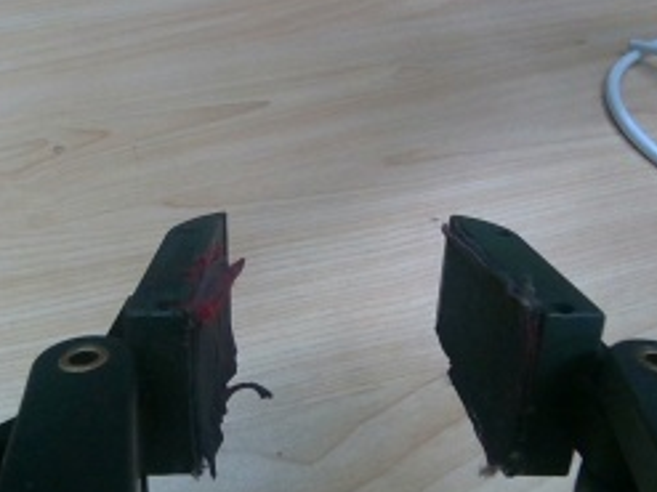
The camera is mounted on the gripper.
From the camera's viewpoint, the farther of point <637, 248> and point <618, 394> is point <637, 248>.
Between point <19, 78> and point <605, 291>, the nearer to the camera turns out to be point <605, 291>.
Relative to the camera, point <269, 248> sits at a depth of 8.1 inches.
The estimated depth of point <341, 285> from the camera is 7.7 inches.
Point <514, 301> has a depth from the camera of 3.3 inches.
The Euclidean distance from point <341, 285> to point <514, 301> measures 4.6 inches.
